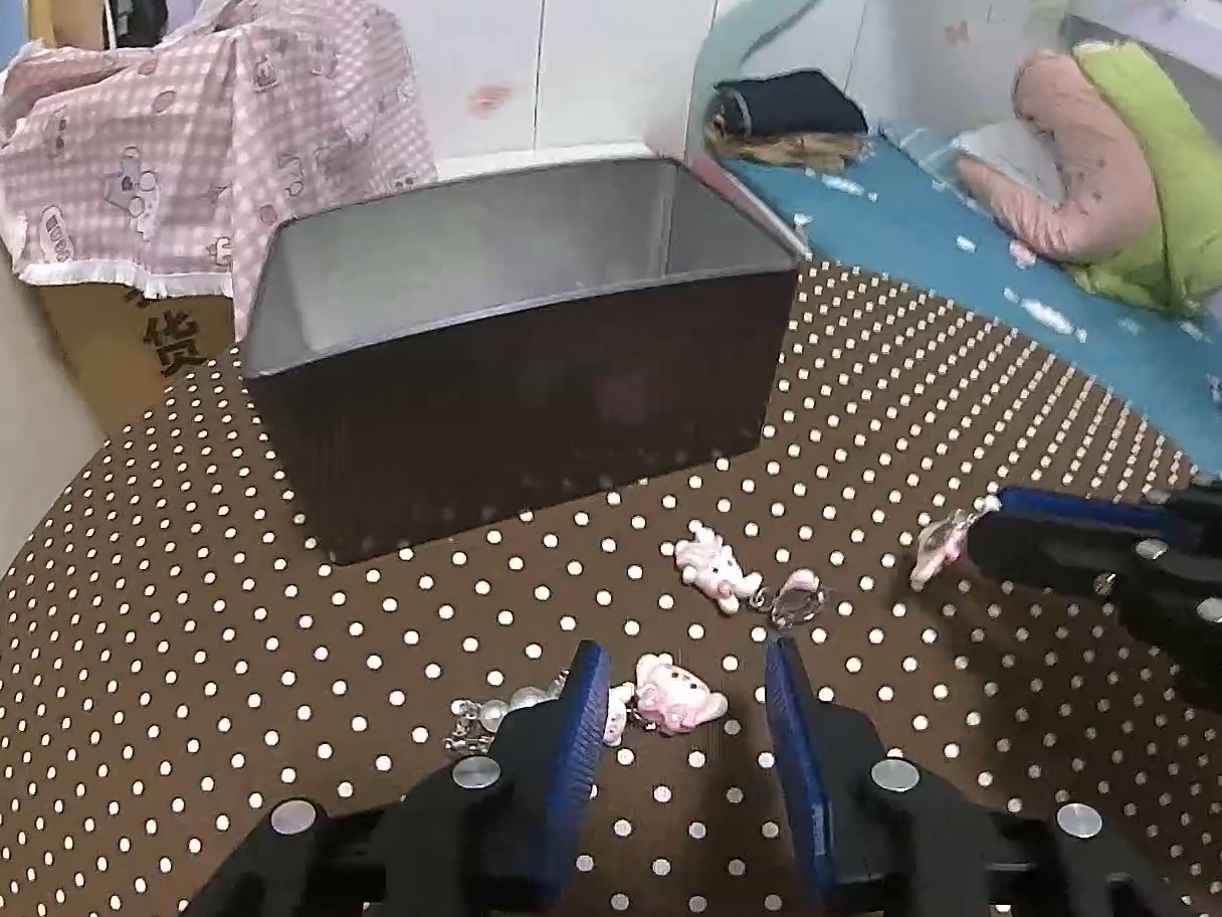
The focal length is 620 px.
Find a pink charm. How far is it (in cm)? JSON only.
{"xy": [671, 697], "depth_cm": 13.8}
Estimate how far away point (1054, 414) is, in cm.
24.5
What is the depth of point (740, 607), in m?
0.17
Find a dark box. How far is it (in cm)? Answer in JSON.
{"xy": [470, 352], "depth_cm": 12.9}
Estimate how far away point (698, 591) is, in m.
0.17
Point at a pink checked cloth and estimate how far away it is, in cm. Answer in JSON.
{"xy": [241, 148], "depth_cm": 46.0}
